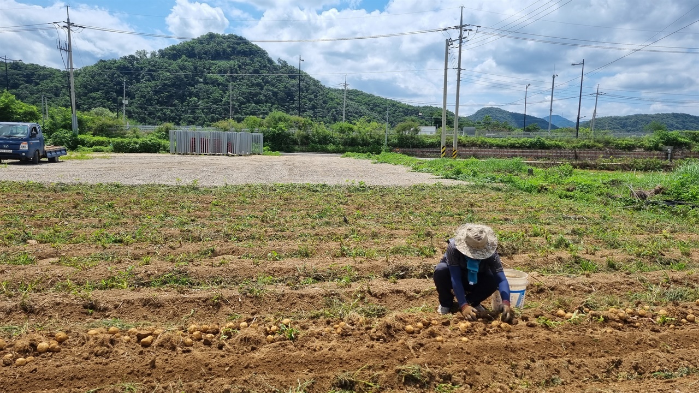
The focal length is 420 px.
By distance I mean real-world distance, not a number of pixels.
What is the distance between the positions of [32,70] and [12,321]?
78349mm

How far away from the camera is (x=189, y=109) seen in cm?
6525

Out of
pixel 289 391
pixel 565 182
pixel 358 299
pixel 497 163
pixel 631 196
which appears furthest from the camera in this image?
pixel 497 163

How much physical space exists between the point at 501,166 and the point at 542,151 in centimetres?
2396

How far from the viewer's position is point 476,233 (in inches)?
132

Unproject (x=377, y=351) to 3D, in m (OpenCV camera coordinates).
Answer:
(0.19, 1.09, 2.96)

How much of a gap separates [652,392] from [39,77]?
80.0m

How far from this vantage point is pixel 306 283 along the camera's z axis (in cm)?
446

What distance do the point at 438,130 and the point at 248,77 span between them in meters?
38.3

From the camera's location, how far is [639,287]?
4539 mm

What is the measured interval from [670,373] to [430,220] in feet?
17.4

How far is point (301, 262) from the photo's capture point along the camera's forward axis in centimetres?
513

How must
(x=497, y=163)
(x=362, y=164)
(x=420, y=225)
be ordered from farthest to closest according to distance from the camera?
(x=362, y=164)
(x=497, y=163)
(x=420, y=225)

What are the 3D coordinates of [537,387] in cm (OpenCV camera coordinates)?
(122, 125, 273)

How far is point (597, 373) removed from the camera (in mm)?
2902

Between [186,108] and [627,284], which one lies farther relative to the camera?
[186,108]

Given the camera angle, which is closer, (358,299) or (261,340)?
(261,340)

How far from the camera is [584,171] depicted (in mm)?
23422

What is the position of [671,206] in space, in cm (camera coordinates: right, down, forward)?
(753, 22, 980)

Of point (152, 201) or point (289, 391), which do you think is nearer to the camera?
point (289, 391)

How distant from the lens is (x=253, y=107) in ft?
226

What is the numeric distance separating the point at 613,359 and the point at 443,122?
2754cm

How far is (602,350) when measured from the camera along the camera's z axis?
3.16 m
